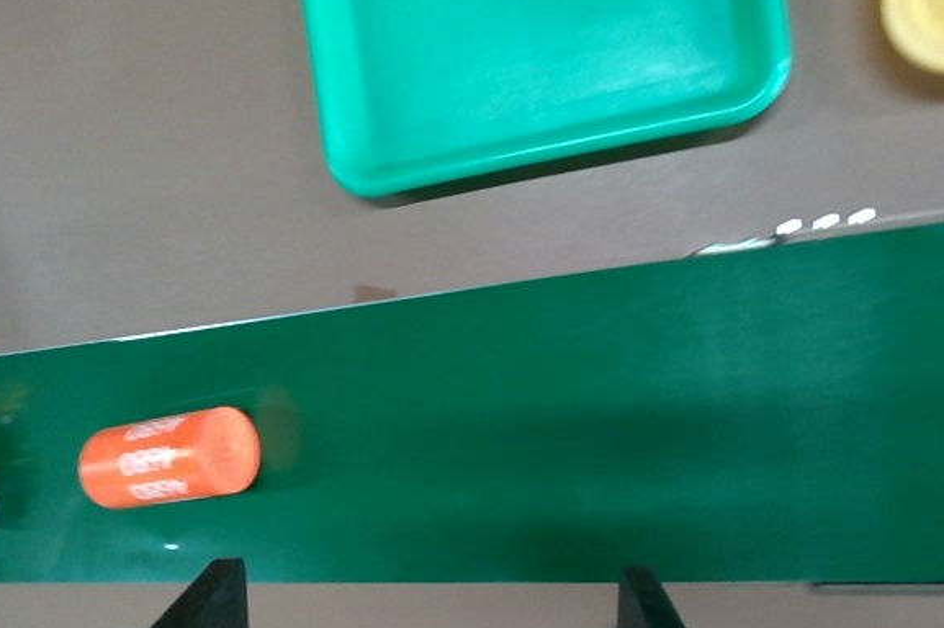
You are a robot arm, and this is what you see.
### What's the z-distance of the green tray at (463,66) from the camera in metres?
0.369m

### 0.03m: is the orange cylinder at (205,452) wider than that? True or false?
True

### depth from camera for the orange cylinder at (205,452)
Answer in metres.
0.336m

